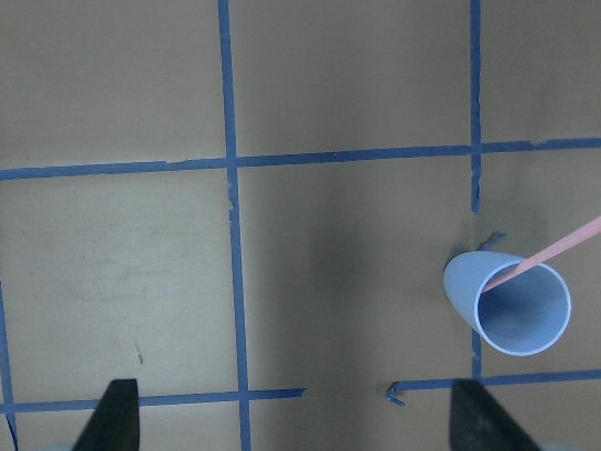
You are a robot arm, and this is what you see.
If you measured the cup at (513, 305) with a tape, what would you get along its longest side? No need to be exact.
Around 11 cm.
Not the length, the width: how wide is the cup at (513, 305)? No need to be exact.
Around 8 cm.
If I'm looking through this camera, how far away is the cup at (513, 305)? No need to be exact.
Around 48 cm.
